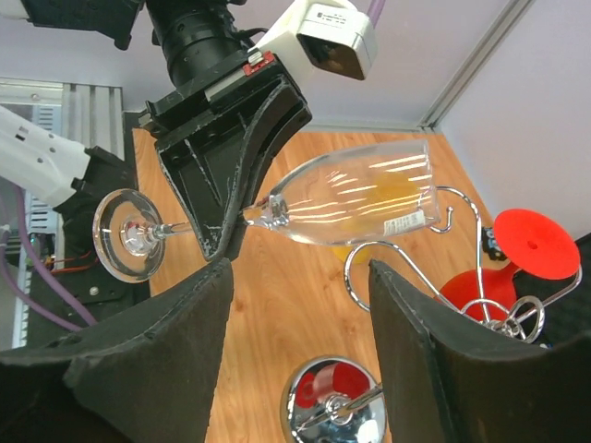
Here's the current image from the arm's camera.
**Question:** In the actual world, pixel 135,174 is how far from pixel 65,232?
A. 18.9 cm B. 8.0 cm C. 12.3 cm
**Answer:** A

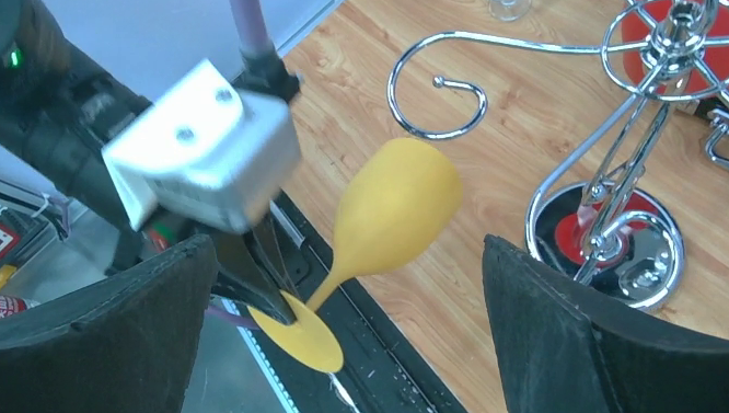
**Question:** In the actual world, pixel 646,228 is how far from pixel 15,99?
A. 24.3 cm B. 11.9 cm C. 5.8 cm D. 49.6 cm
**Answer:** D

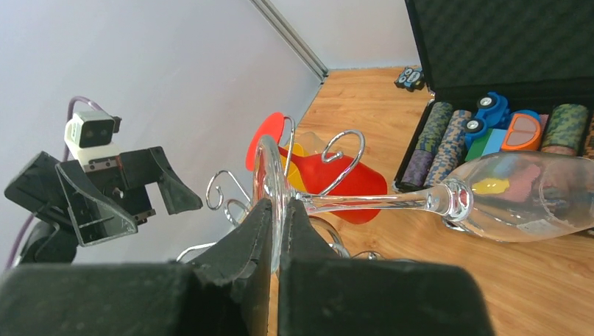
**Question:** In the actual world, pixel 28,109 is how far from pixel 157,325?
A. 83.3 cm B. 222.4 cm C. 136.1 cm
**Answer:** A

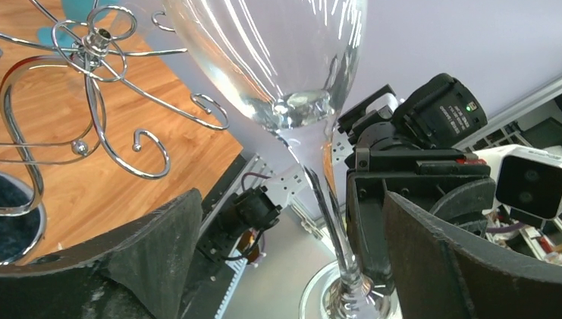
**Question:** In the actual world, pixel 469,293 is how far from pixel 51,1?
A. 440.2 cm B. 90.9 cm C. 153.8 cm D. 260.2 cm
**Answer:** B

